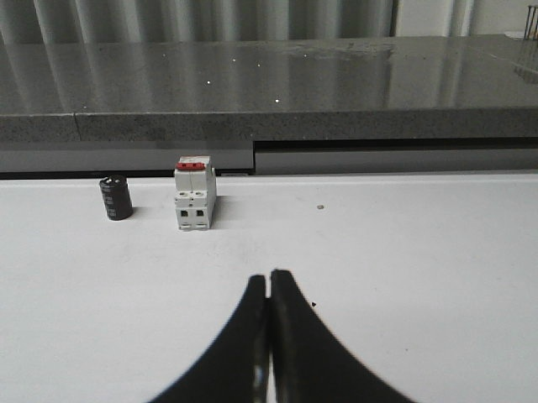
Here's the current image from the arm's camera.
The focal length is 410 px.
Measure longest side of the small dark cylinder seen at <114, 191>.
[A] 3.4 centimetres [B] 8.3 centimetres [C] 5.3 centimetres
C
